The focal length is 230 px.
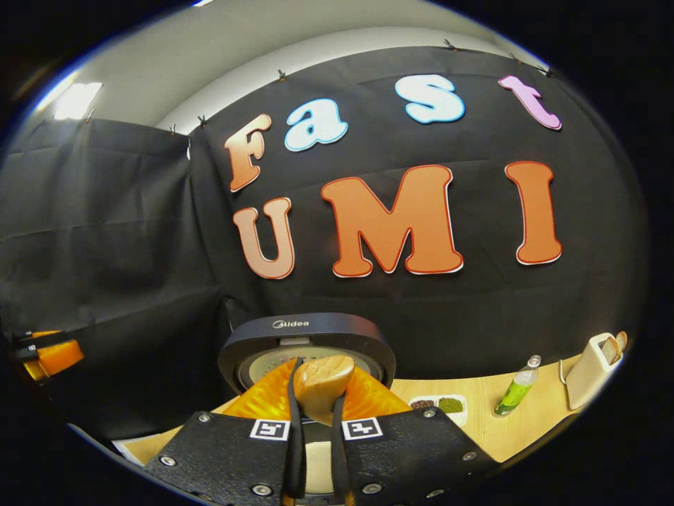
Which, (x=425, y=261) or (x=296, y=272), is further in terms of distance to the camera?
(x=296, y=272)

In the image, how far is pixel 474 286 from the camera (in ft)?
1.663

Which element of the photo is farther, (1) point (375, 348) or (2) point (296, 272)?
(2) point (296, 272)

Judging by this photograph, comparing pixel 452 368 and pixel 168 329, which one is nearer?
pixel 452 368

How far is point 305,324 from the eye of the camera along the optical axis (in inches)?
8.11

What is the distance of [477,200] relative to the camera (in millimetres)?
478

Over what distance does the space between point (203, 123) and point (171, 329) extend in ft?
3.898

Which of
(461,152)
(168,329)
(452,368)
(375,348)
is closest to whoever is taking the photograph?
(375,348)

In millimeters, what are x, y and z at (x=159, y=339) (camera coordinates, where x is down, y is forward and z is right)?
(380, 603, -672)

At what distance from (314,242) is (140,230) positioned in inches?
28.15

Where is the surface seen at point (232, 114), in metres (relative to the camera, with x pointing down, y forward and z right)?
(-0.752, 0.785, -0.466)

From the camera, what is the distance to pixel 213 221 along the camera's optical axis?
0.920 meters

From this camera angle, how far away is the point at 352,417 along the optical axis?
0.075 m

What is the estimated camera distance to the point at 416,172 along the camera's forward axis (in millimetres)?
529

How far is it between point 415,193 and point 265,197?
0.506 m

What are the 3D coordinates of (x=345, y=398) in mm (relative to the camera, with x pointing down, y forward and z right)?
(82, 91, 7)

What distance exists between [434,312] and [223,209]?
943 millimetres

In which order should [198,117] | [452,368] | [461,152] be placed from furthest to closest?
[198,117] > [452,368] > [461,152]

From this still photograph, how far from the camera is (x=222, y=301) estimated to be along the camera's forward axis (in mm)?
963

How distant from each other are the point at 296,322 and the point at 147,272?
0.815 meters

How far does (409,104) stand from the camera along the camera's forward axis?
0.501m

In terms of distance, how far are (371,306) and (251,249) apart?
51.5cm

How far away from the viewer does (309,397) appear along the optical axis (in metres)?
0.087
